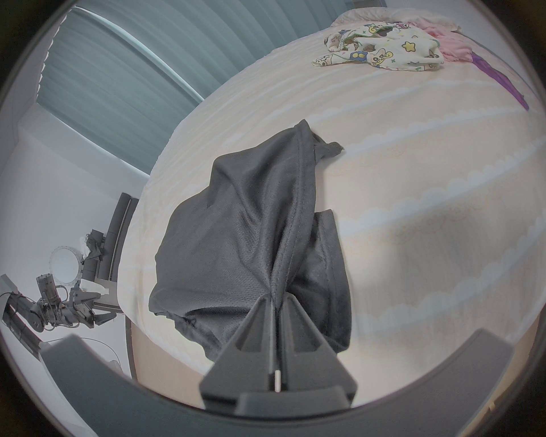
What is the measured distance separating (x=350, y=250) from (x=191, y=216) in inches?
8.54

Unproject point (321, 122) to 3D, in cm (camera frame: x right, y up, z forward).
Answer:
(6.5, 12.7, 16.9)

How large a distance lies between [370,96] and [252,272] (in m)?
0.26

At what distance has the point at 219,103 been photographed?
512 mm

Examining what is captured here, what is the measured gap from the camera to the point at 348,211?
0.12 metres

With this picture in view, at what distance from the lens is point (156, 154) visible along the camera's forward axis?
1.63 meters

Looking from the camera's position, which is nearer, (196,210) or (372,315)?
(372,315)

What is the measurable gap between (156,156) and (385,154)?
97.68 inches

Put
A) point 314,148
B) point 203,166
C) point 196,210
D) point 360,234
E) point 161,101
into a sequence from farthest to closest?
point 161,101 > point 203,166 > point 196,210 > point 314,148 > point 360,234

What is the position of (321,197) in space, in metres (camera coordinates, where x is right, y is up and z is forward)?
(0.047, 0.021, 0.136)

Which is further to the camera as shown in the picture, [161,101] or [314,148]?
[161,101]

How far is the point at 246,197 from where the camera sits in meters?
0.14

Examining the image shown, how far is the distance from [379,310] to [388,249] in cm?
4.5

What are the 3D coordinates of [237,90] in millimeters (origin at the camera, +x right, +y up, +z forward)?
(-144, 523, 474)

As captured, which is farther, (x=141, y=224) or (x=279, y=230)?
(x=141, y=224)

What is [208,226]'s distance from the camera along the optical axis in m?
0.17

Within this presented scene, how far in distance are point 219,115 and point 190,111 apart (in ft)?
4.49

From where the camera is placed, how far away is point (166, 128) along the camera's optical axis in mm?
1347

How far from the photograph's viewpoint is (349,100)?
0.520 ft

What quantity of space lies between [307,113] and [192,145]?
413mm

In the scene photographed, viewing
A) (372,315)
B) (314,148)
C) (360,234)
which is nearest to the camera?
(372,315)

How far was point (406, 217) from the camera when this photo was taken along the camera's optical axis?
91 millimetres

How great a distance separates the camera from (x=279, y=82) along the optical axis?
0.969ft
